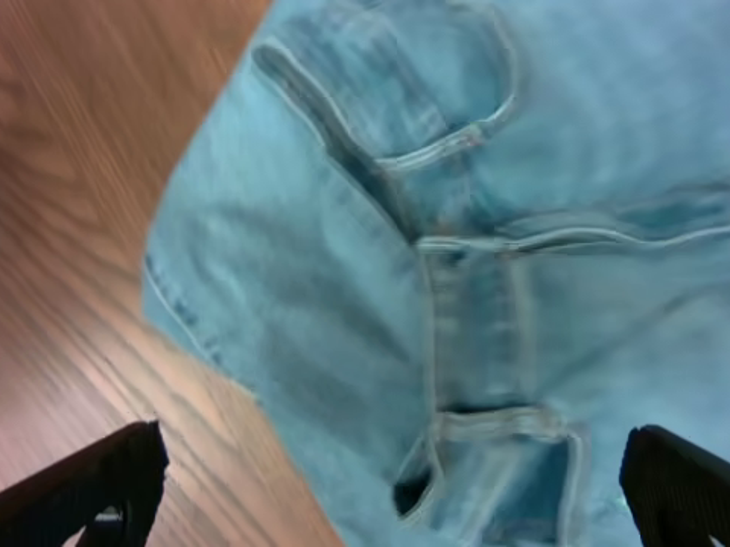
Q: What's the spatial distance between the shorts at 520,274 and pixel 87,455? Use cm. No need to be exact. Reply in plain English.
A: The segment joining the shorts at 520,274 and pixel 87,455 has a length of 23cm.
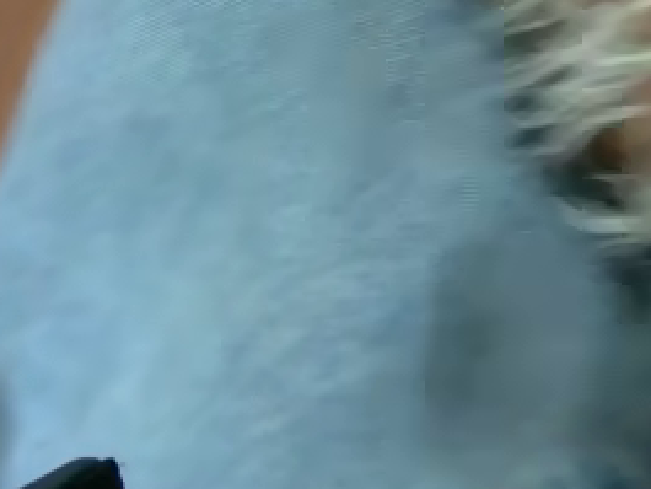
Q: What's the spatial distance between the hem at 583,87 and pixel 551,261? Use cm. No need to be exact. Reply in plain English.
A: The segment joining the hem at 583,87 and pixel 551,261 has a length of 3cm.
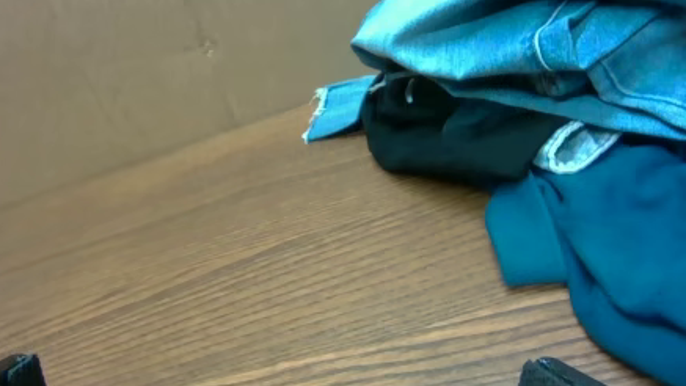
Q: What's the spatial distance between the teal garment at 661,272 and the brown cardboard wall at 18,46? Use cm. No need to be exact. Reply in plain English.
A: The segment joining the teal garment at 661,272 and the brown cardboard wall at 18,46 has a length of 63cm.
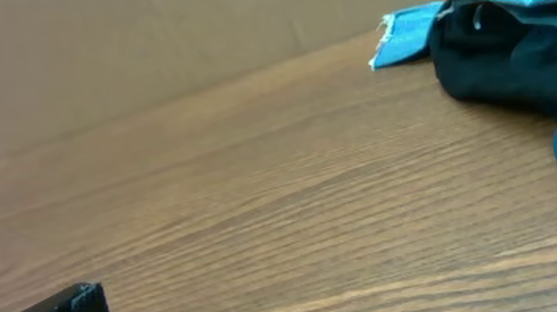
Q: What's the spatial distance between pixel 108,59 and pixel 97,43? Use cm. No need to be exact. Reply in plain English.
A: The segment joining pixel 108,59 and pixel 97,43 has a length of 2cm.
